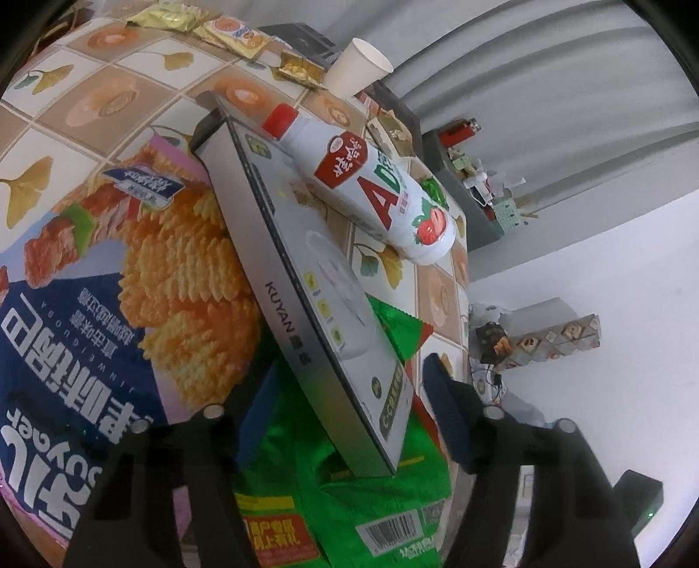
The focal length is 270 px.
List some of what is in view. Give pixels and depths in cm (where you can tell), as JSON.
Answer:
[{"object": "flat grey KUYAN box", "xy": [306, 280], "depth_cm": 10.4}, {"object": "green snack bag", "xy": [350, 503], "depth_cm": 11.7}, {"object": "red cap", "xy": [280, 121], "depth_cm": 15.9}, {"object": "large chip bag", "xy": [109, 284]}]

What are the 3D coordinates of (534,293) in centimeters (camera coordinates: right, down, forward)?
(114.0, -0.8, 138.1)

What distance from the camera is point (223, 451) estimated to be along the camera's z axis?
0.064 meters

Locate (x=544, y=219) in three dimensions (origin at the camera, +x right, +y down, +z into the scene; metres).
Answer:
(1.021, -0.395, 1.105)

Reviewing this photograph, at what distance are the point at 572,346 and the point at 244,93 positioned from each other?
5.536 feet

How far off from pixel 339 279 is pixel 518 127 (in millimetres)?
1305

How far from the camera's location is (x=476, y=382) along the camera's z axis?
4.454 ft

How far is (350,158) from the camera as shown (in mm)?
180

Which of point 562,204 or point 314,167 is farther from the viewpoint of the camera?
point 562,204

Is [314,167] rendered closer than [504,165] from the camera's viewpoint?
Yes

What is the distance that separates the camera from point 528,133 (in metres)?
0.881

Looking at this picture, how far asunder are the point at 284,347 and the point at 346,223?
0.156 metres

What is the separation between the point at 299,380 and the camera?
110 mm

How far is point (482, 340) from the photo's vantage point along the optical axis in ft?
4.232

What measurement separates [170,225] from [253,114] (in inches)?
6.45

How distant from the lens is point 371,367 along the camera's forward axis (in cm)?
13.0

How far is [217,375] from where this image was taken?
3.82 inches
